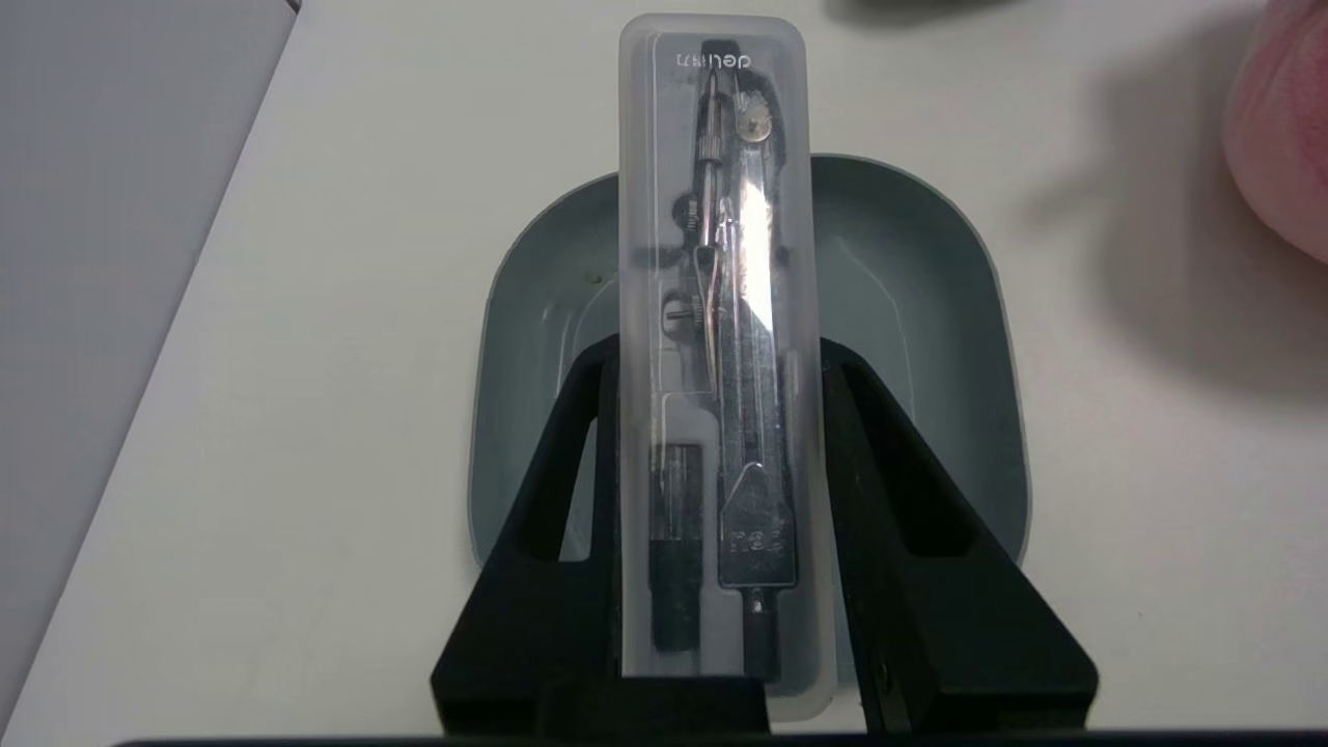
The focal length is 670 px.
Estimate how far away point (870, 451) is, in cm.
9.6
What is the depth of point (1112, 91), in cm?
20.6
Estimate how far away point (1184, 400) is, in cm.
17.6
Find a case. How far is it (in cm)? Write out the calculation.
Position in the image: (726, 506)
Edges: (623, 368), (819, 366)
Span in the image = √((819 - 623)² + (368 - 366)²) = 196 px
Actual span ≈ 3.3 cm
Depth = focal length · actual span / span in the image = 670 · 3.3 / 196 = 11.3 cm
